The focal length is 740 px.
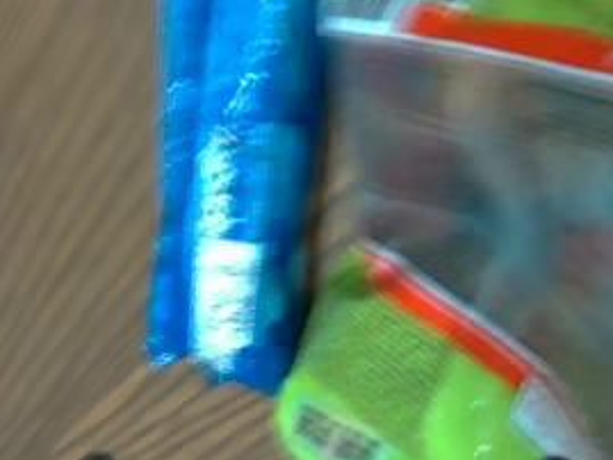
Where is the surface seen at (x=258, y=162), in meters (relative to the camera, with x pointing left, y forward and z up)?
(0.014, 0.218, 0.020)

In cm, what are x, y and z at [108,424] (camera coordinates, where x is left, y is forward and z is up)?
(8.8, 33.2, -8.7)

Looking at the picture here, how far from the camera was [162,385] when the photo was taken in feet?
1.005

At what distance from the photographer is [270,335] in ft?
0.783

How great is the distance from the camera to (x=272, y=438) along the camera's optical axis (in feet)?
0.930

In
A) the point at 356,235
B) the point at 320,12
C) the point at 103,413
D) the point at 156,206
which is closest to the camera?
the point at 320,12

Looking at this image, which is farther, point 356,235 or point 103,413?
point 103,413

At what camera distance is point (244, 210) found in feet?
0.733

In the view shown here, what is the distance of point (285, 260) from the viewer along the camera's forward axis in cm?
23.3

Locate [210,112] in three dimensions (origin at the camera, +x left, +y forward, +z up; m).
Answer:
(0.028, 0.219, 0.035)

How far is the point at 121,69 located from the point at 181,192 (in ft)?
0.212

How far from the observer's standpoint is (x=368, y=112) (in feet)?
0.672

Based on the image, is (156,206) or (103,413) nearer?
(156,206)

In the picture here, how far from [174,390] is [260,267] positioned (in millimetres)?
100

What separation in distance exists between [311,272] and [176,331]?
50mm

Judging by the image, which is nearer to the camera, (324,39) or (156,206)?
(324,39)

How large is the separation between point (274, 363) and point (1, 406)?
19.7cm

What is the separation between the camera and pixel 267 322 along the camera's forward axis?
23.6cm

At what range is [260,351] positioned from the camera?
0.240 metres

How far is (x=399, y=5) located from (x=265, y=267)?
0.090 meters

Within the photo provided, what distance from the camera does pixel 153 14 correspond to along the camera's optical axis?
254 mm

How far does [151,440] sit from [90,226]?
0.097 m

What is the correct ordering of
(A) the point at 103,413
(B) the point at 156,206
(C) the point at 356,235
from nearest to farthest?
(C) the point at 356,235
(B) the point at 156,206
(A) the point at 103,413
